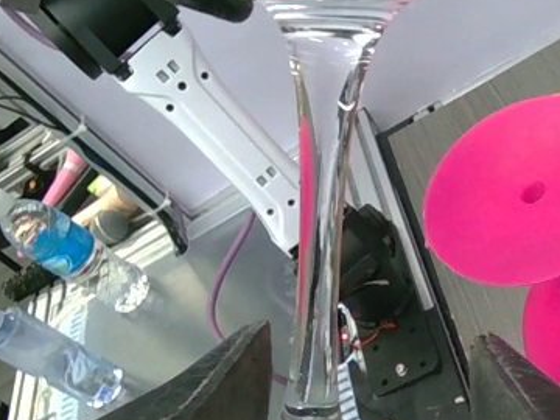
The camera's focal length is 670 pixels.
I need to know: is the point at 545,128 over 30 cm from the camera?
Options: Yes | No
No
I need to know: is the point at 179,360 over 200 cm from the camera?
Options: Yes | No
No
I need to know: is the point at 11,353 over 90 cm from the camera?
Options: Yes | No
No
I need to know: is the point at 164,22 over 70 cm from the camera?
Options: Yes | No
No
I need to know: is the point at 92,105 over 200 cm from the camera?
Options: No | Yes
No
